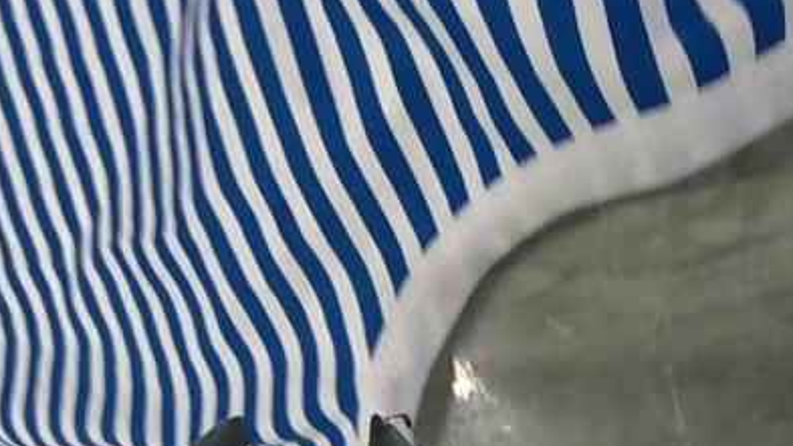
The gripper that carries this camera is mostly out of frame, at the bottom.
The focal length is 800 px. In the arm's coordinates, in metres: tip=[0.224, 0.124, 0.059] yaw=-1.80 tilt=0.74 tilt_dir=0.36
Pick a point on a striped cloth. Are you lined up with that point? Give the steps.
Striped cloth: at (67, 154)
Spot straight below the gripper: (397, 373)
Error right in the picture ≈ -0.101 m
Error up in the picture ≈ 0.048 m
Picture right, in the arm's axes = (cos(yaw), sin(yaw)) = (cos(-1.80), sin(-1.80)) = (-0.227, -0.974)
Picture up, in the arm's axes = (-sin(yaw), cos(yaw)) = (0.974, -0.227)
Move = error right × picture right + error up × picture up = -0.101 × (-0.227, -0.974) + 0.048 × (0.974, -0.227) = (0.070, 0.087) m
Goal = tip + move = (0.224, 0.124) + (0.070, 0.087) = (0.294, 0.211) m
Length of the move = √(0.070² + 0.087²) = 0.112 m
Lined up (within 0.02 m)? 0.112 ≥ 0.02, so no
